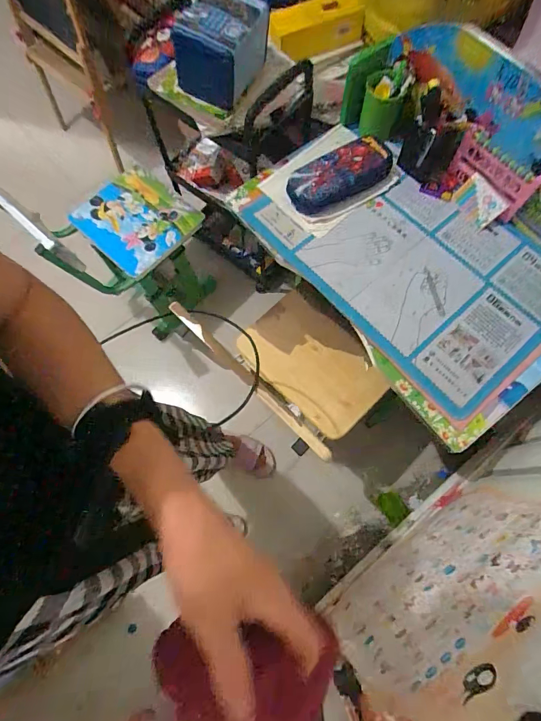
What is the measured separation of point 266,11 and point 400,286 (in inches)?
21.83

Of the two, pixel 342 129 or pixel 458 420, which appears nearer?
pixel 458 420

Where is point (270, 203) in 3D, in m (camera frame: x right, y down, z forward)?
(0.001, -0.328, 0.813)

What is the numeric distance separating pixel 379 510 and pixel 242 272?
89.2 centimetres

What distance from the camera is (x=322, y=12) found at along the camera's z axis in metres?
0.898

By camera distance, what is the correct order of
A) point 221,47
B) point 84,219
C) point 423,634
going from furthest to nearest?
1. point 84,219
2. point 221,47
3. point 423,634

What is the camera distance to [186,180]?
44.37 inches

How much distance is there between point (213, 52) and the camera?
2.555ft

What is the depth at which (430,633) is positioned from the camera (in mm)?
443

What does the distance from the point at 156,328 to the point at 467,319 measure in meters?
0.926

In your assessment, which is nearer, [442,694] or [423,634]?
[442,694]

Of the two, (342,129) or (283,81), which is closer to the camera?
(283,81)

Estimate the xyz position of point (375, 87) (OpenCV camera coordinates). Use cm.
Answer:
(21.9, -57.0, 81.4)

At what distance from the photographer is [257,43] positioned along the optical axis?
778mm

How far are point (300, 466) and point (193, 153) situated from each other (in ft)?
3.367

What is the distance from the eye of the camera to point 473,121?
2.426ft

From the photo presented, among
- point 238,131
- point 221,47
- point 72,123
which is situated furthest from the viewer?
point 72,123

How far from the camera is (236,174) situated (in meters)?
1.060

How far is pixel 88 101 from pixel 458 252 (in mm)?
1344

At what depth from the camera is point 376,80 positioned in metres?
0.811

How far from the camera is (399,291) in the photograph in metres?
0.741

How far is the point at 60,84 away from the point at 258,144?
972mm

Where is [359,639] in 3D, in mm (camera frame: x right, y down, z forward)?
(125, 395, 552)
